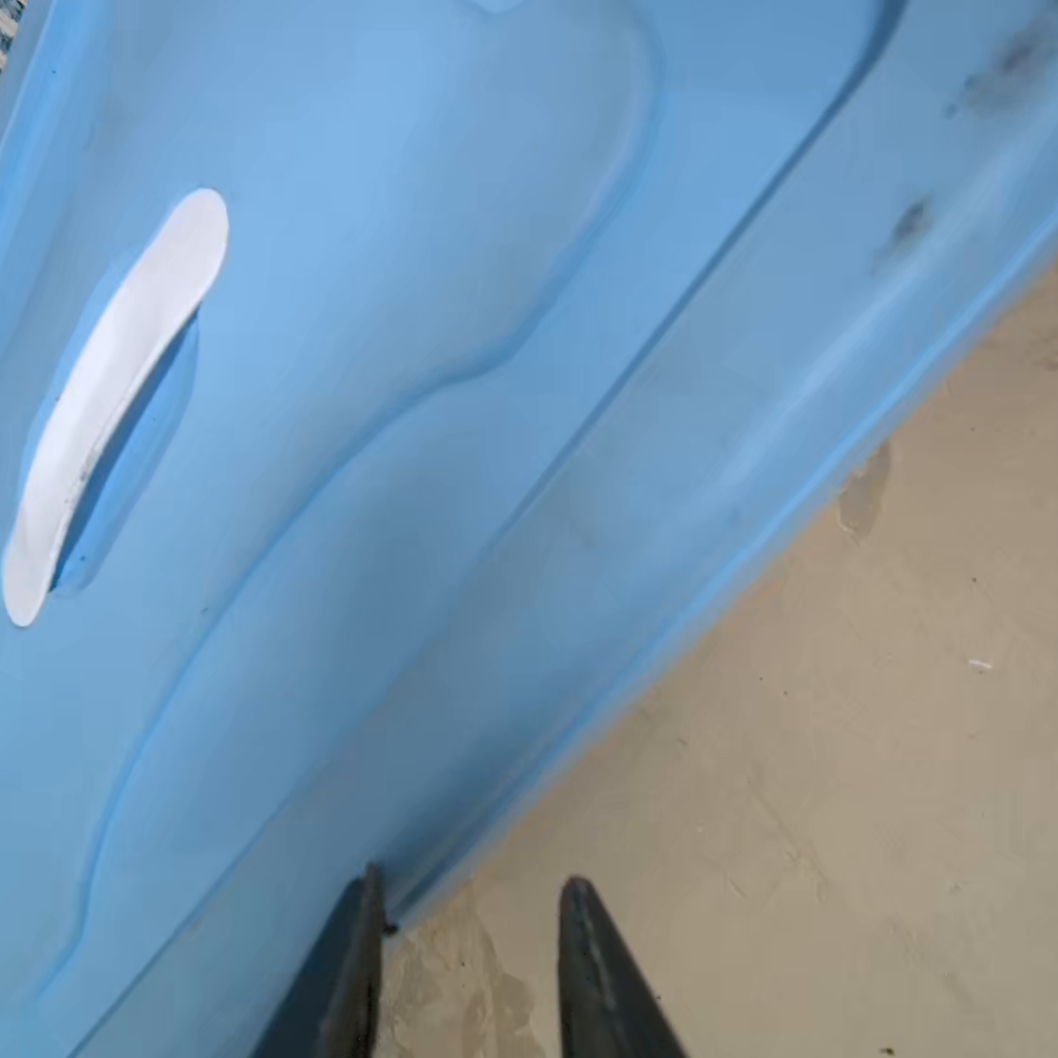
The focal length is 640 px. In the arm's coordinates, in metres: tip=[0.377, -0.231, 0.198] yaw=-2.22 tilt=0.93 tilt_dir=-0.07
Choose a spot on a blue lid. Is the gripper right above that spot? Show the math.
Blue lid: pixel (428, 318)
Going straight down, the gripper lands at: (753, 810)
Offset right in the picture ≈ -0.004 m
Offset up in the picture ≈ 0.093 m
Picture right, in the arm's axes = (cos(yaw), sin(yaw)) = (cos(-2.22), sin(-2.22)) = (-0.605, -0.797)
Picture up, in the arm's axes = (-sin(yaw), cos(yaw)) = (0.797, -0.605)
Move = offset right * picture right + offset up * picture up = -0.004 * (-0.605, -0.797) + 0.093 * (0.797, -0.605) = (0.077, -0.053) m
Target = tip + move = (0.377, -0.231) + (0.077, -0.053) = (0.454, -0.284) m
Distance to move = sqrt(0.077^2 + (-0.053)^2) = 0.093 m
Lined up (within 0.02 m)? 0.093 >= 0.02, so no
